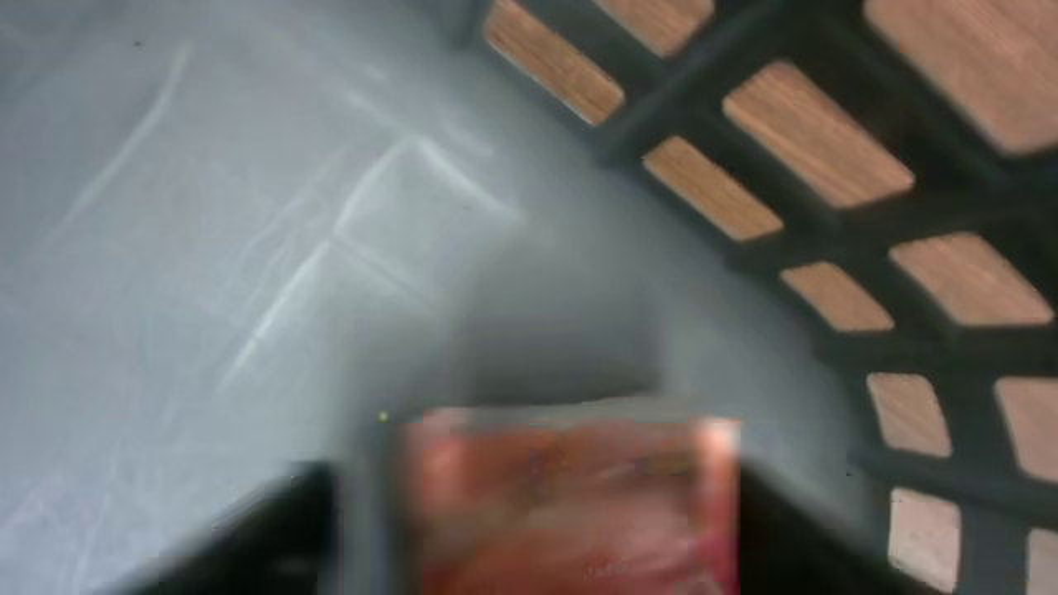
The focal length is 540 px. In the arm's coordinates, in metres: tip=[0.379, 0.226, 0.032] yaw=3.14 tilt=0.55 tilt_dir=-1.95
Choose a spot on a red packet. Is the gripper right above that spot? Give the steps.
Red packet: at (562, 495)
Where the gripper would land: (526, 488)
Offset right in the image ~ 0.001 m
Offset up in the image ~ 0.006 m
Image right, in the arm's axes = (cos(yaw), sin(yaw)) = (cos(3.14), sin(3.14)) = (-1.000, 0.002)
Image up, in the arm's axes = (-sin(yaw), cos(yaw)) = (-0.002, -1.000)
Move = offset right * image right + offset up * image up = 0.001 * (-1.000, 0.002) + 0.006 * (-0.002, -1.000) = (-0.001, -0.006) m
New position = tip + move = (0.379, 0.226) + (-0.001, -0.006) = (0.378, 0.220) m
Length of the move = sqrt((-0.001)**2 + (-0.006)**2) = 0.006 m
Lined up (within 0.02 m)? 0.006 < 0.02, so yes
